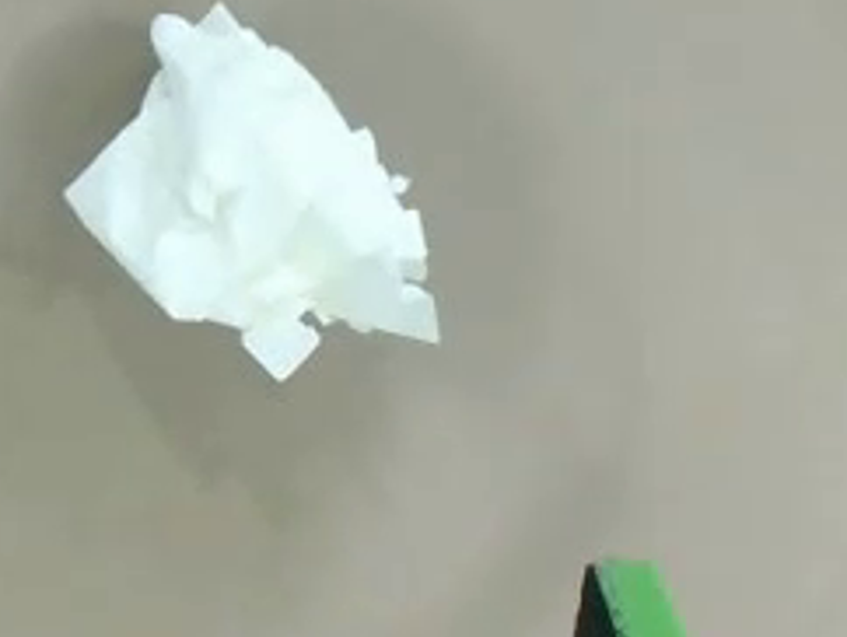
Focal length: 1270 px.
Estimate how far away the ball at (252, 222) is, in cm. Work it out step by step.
Real size: about 4.6 cm
Endpoints: (164, 311), (347, 128)
Size in the image = sqrt((347 - 164)^2 + (311 - 128)^2) = 259 px
Depth = focal length * real size / size in the image = 1270 * 4.6 / 259 = 22.6 cm
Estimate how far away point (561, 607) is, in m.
0.288
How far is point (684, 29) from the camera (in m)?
0.268
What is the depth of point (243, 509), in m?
0.276
